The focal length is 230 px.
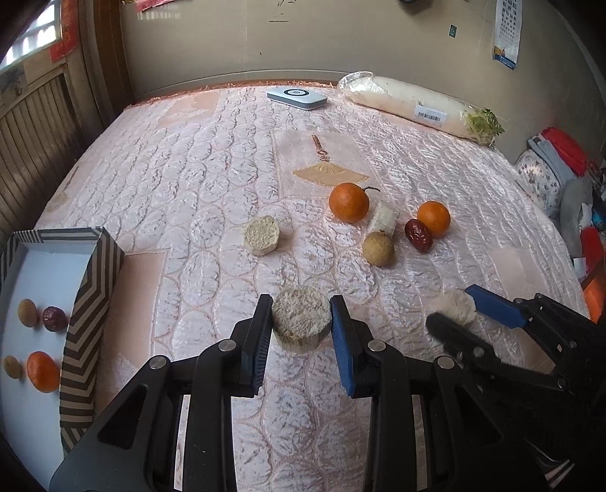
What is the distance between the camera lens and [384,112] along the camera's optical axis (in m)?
0.345

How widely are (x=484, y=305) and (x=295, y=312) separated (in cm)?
14.7

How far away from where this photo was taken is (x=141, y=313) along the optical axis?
0.434 ft

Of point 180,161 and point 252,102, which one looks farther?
point 252,102

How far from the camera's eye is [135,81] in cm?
44.3

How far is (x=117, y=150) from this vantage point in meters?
0.258

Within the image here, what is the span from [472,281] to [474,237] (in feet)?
0.189

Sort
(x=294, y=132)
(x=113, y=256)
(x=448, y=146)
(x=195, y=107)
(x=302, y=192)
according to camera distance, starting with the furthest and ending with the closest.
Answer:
(x=195, y=107), (x=448, y=146), (x=294, y=132), (x=302, y=192), (x=113, y=256)

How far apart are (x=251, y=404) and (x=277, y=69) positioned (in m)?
0.737

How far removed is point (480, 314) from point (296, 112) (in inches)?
13.79

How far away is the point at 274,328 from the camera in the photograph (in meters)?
0.106

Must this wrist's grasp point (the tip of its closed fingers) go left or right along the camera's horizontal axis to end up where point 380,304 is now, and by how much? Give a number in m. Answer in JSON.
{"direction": "right", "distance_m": 0.056}

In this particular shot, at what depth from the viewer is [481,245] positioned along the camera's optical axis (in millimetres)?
187

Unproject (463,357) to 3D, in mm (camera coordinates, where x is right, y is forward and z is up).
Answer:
(95, 100, -64)

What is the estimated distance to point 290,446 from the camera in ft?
0.312

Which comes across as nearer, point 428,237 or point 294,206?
point 428,237

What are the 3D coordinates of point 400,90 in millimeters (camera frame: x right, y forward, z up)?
(168, 297, 261)

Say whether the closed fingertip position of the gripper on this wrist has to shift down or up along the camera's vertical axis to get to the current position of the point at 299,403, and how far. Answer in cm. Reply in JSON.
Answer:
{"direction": "down", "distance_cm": 5.4}

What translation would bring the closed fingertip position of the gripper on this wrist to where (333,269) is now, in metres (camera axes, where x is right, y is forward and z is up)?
(0.024, 0.035, 0.019)

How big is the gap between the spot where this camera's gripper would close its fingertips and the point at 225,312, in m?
0.049

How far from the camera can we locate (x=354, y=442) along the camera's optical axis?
97 millimetres

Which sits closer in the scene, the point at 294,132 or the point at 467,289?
the point at 467,289

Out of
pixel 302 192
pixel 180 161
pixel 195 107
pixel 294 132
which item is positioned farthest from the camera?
pixel 195 107

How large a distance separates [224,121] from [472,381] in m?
0.370

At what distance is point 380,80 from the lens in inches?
11.85

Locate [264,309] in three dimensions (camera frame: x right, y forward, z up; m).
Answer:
(-0.016, 0.103, -0.028)
